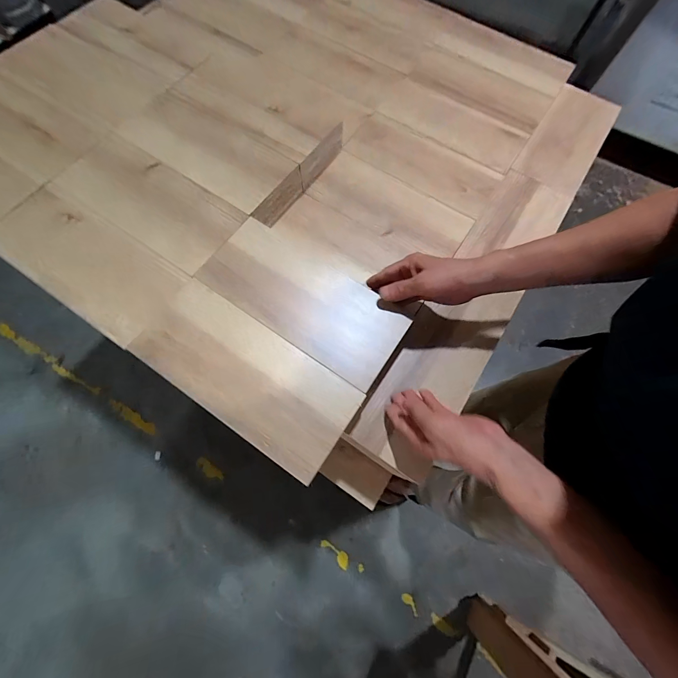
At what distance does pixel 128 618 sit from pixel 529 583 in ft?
4.490

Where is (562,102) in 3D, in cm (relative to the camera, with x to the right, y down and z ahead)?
(49.8, -52.6, 69.6)

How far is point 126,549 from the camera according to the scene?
109.7cm

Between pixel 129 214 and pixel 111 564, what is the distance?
1217 mm

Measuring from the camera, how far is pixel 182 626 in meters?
1.038

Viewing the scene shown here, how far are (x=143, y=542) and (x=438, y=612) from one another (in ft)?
3.554

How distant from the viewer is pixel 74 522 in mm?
1084

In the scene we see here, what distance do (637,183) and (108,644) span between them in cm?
327.7

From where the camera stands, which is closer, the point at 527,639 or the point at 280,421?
the point at 280,421

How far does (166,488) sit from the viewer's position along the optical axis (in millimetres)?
1176

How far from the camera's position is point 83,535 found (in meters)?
1.081

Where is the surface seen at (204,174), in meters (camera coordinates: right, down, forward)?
(-0.222, -0.272, 0.517)

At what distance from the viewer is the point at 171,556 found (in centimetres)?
111.5

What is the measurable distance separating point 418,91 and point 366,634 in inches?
65.02

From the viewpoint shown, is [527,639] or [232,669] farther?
[232,669]

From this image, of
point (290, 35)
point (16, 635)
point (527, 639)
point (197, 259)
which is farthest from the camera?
point (16, 635)

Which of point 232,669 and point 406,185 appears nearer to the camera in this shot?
point 406,185

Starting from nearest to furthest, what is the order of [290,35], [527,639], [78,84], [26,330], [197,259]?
[197,259] < [78,84] < [290,35] < [527,639] < [26,330]

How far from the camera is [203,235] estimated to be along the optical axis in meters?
0.480

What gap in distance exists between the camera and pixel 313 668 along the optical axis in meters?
1.050

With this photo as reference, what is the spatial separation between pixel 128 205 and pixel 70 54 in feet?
1.387

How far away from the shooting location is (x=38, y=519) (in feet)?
3.445

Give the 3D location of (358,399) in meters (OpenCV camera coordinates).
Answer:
(0.026, 0.079, 0.405)
